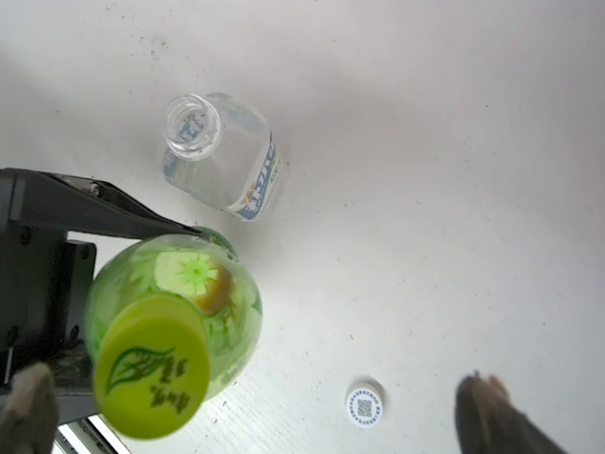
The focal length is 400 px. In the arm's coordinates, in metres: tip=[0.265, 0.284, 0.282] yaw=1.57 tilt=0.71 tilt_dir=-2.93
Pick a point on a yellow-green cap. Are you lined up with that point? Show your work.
Yellow-green cap: at (155, 367)
Where the gripper would land, going straight down: (305, 304)
Gap right in the picture ≈ -0.025 m
Gap up in the picture ≈ 0.005 m (measured in the arm's xy plane; from this camera angle, the point appears below the landing spot)
Picture right, in the arm's axes = (cos(yaw), sin(yaw)) = (cos(1.57), sin(1.57)) = (0.001, 1.000)
Picture up, in the arm's axes = (-sin(yaw), cos(yaw)) = (-1.000, 0.001)
Move = gap right × picture right + gap up × picture up = -0.025 × (0.001, 1.000) + 0.005 × (-1.000, 0.001) = (-0.005, -0.025) m
Target = tip + move = (0.265, 0.284) + (-0.005, -0.025) = (0.260, 0.259) m
Distance to move = √((-0.005)² + (-0.025)²) = 0.025 m
Lined up (within 0.02 m)? 0.025 ≥ 0.02, so no
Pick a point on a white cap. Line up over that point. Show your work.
White cap: at (364, 394)
Where the gripper would land, going straight down: (305, 304)
Gap right in the picture ≈ 0.047 m
Gap up in the picture ≈ -0.066 m
Picture right, in the arm's axes = (cos(yaw), sin(yaw)) = (cos(1.57), sin(1.57)) = (0.001, 1.000)
Picture up, in the arm's axes = (-sin(yaw), cos(yaw)) = (-1.000, 0.001)
Move = gap right × picture right + gap up × picture up = 0.047 × (0.001, 1.000) + (-0.066) × (-1.000, 0.001) = (0.066, 0.047) m
Target = tip + move = (0.265, 0.284) + (0.066, 0.047) = (0.331, 0.331) m
Distance to move = √(0.066² + 0.047²) = 0.081 m
Lined up before moving (within 0.02 m)? 0.081 ≥ 0.02, so no
